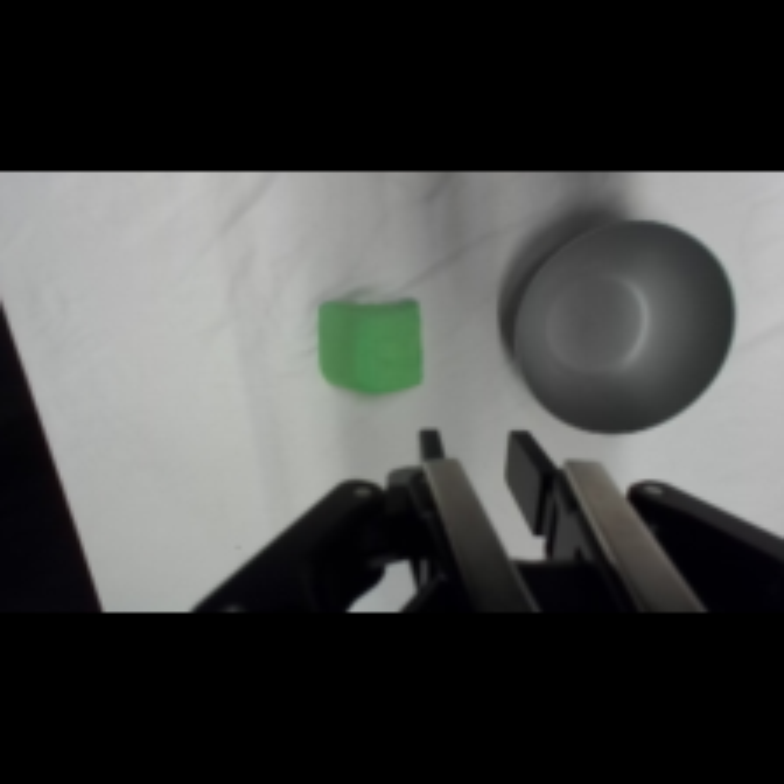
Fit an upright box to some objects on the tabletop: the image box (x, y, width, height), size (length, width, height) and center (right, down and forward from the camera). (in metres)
green block: [318, 301, 106, 95], [0.099, 0.082, 0.046], [-0.020, -0.043, 0.401] m
gray bowl: [514, 220, 221, 214], [0.171, 0.167, 0.055], [0.198, -0.056, 0.382] m

